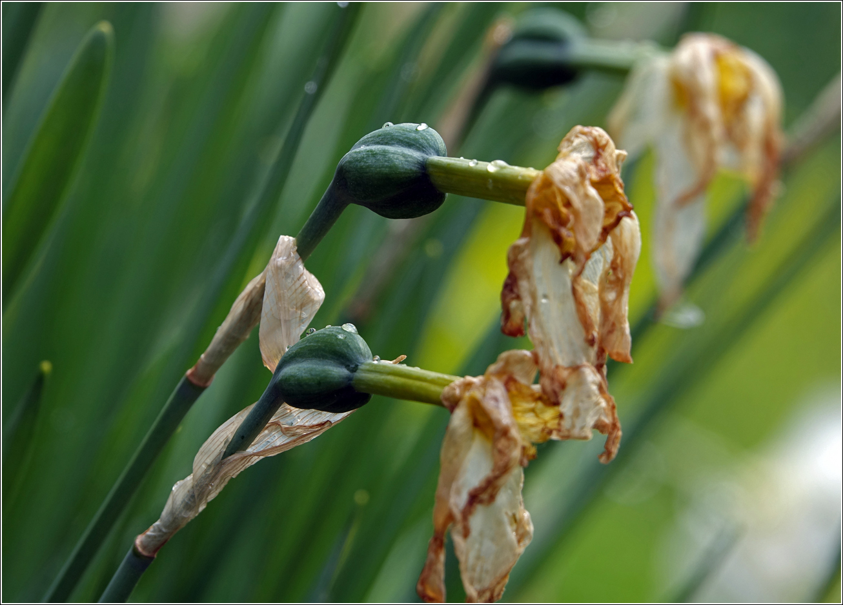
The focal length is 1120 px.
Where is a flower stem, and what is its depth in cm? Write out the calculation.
Location: (481, 178)
Edges: (427, 171), (529, 186)
Size in the image = sqrt((529 - 427)^2 + (186 - 171)^2) = 103 px
Physical size: about 1.2 cm
Distance from the camera = focal length * physical size / size in the image = 1120 * 1.2 / 103 = 13.0 cm
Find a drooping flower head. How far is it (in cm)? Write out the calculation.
Location: (576, 280)
Edges: (574, 437), (576, 126)
Size in the image = sqrt((576 - 574)^2 + (437 - 126)^2) = 311 px
Physical size: about 3.7 cm
Distance from the camera = focal length * physical size / size in the image = 1120 * 3.7 / 311 = 13.3 cm
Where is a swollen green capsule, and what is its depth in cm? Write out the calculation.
Location: (380, 179)
Edges: (296, 237), (441, 137)
Size in the image = sqrt((441 - 296)^2 + (237 - 137)^2) = 176 px
Physical size: about 2.2 cm
Distance from the camera = focal length * physical size / size in the image = 1120 * 2.2 / 176 = 14.0 cm
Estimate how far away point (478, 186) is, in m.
0.13
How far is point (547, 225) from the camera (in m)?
0.13
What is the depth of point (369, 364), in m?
0.14
